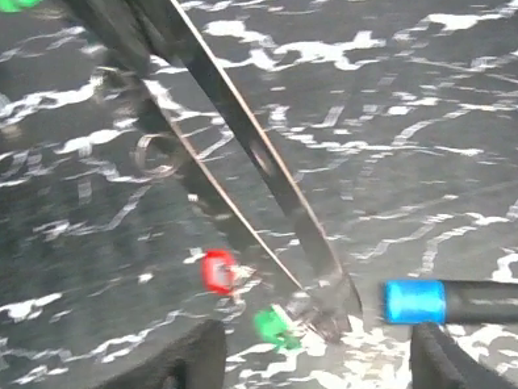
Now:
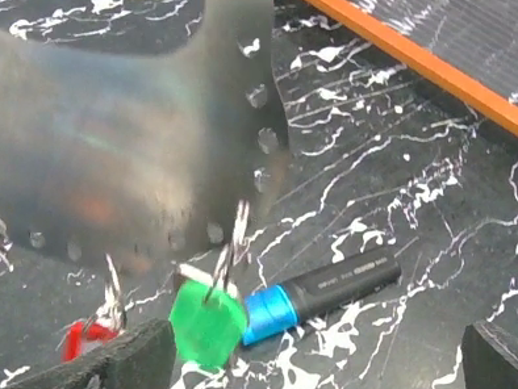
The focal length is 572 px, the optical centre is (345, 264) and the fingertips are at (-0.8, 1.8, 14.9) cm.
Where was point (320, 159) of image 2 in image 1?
out of view
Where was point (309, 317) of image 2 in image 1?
[452, 322]
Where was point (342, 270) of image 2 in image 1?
[500, 295]
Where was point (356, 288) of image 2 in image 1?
[504, 316]
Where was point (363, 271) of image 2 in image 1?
out of view
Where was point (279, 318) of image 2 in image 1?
[426, 312]
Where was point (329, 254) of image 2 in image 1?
[493, 266]
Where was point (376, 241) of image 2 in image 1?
out of view
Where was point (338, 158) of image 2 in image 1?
out of view
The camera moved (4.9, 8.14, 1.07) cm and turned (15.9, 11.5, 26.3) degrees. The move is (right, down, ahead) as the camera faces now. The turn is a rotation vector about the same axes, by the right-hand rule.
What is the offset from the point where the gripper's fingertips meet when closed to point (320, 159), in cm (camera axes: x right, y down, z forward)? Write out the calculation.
Match in image 1: out of view, so can't triangulate
Depth by eye ≈ 40.0 cm
Right of the camera = (x − centre x) × depth / focal length = (320 − 345) × 40.0 / 572 = -1.7 cm
Down from the camera = (y − centre y) × depth / focal length = (159 − 264) × 40.0 / 572 = -7.3 cm
From the fingertips = (right, down, depth) − fingertips = (-1.7, -7.3, 40.0) − (-0.8, 1.8, 14.9) = (-0.9, -9.1, 25.1) cm
Between the fingers? no
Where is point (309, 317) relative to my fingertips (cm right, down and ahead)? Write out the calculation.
Match in image 1: (452, 322)
Lens distortion: small
Without the rotation = (452, 322) rotated by (-15.9, -11.5, -26.3) degrees = (394, 452)
Disparity in y = 452 − 317 = 135 px
Pixels from centre = 452 − 264 = 188 px
Depth = (focal length × move down − pixels from centre × move ahead) / disparity = (572 × 8.14 − 188 × 1.07) / 135 = (4656.08 − 201.16) / 135 = 4454.92 / 135 = 33.0 cm
Right of the camera = (x − centre x) × depth / focal length = (309 − 345) × 33.0 / 572 = -2.1 cm
Down from the camera = (y − centre y) × depth / focal length = (317 − 264) × 33.0 / 572 = 3.1 cm
From the fingertips = (right, down, depth) − fingertips = (-2.1, 3.1, 33.0) − (-0.8, 1.8, 14.9) = (-1.3, 1.3, 18.1) cm
Between the fingers? no
